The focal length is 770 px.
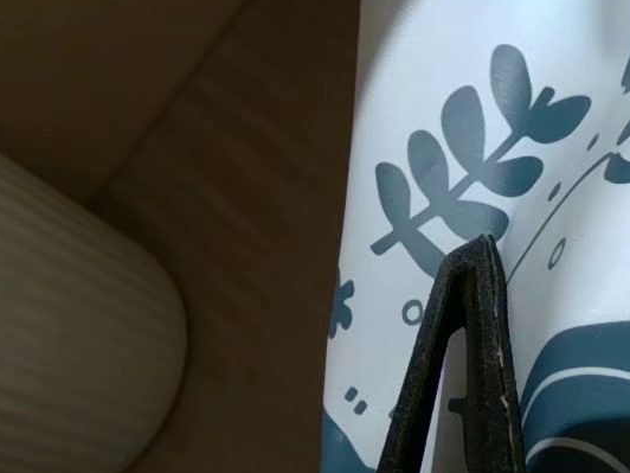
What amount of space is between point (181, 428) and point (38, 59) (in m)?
0.124

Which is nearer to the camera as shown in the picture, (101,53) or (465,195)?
(465,195)

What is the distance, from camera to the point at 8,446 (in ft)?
0.674

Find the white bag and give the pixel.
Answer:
[621,152]

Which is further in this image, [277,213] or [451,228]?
[277,213]

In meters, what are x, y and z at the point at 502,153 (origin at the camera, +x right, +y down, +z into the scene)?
(0.037, -0.016, 0.149)

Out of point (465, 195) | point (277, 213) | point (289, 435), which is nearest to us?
point (465, 195)

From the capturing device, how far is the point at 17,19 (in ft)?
0.827

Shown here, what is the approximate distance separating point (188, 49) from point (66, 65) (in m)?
0.049

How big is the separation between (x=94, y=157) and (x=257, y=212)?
6.7 centimetres

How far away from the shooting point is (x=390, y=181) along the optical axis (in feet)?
0.520

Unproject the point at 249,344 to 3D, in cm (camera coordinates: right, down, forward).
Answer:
(-2.0, 3.4, 24.6)

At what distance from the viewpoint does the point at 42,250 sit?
0.202 meters

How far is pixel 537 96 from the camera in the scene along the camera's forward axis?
142mm

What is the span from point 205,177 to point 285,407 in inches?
3.69

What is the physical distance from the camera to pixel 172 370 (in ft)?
0.797

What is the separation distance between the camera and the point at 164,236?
0.921ft

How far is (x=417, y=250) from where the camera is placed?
15.6cm
